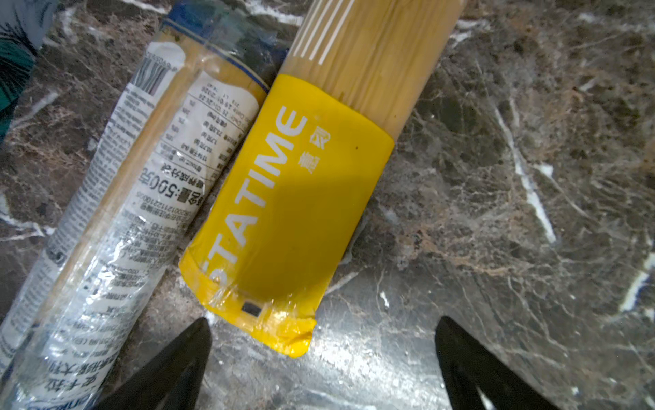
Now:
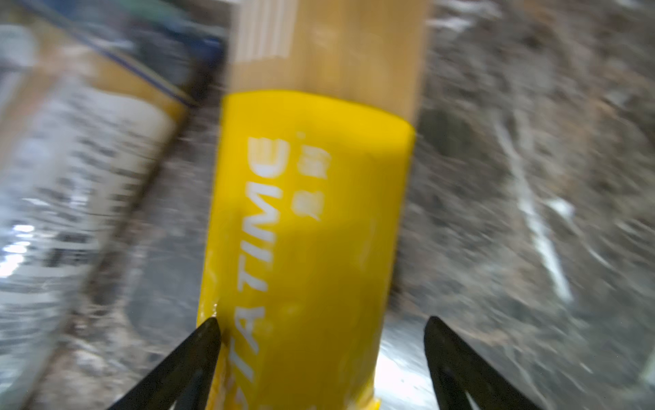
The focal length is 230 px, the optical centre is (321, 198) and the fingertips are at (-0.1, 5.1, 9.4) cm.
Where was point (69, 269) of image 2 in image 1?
[188, 206]
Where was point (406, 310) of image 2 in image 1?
[426, 248]
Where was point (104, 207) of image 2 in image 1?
[214, 162]
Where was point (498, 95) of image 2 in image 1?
[494, 87]
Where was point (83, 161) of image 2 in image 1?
[208, 128]
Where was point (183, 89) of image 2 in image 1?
[266, 82]
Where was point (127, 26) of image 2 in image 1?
[238, 41]
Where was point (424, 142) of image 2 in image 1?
[438, 122]
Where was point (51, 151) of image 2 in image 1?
[192, 120]
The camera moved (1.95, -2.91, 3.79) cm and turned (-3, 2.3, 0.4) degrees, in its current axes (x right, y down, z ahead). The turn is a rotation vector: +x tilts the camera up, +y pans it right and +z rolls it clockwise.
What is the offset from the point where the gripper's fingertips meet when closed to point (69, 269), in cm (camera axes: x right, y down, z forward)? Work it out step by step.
In image 1: (188, 206)
Lens distortion: small
With the camera's turn undone = (188, 206) rotated by (3, -2.3, -0.4) degrees = (175, 195)
Parallax in x = 175 - 69 = 106 px
Pixels from centre = 175 - 321 = -146 px
Depth = (focal length * move right - pixels from centre * move ahead) / parallax = (230 * 1.95 - (-146) * 3.79) / 106 = (448.5 - (-553.34)) / 106 = 1001.84 / 106 = 9.5 cm
Right of the camera ~ -10.4 cm
Down from the camera ~ 2.7 cm
Offset = (right, down, depth) - fingertips = (-10.4, 2.7, 9.5) - (-0.1, 5.1, 9.4) = (-10.3, -2.4, 0.1) cm
Is that point where the fingertips would close? no
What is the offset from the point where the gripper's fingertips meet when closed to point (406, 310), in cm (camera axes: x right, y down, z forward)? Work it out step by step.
In image 1: (426, 248)
Lens distortion: small
With the camera's turn undone = (426, 248) rotated by (3, -2.3, -0.4) degrees = (414, 234)
Parallax in y = 234 - 310 = -76 px
Pixels from centre = 234 - 198 = 36 px
Depth = (focal length * move down - pixels from centre * move ahead) / parallax = (230 * (-2.91) - 36 * 3.79) / (-76) = (-669.3 - 136.44) / (-76) = -805.74 / (-76) = 10.6 cm
Right of the camera ~ 4.0 cm
Down from the camera ~ 4.8 cm
Offset = (right, down, depth) - fingertips = (4.0, 4.8, 10.6) - (-0.1, 5.1, 9.4) = (4.1, -0.3, 1.2) cm
Is that point where the fingertips would close? maybe
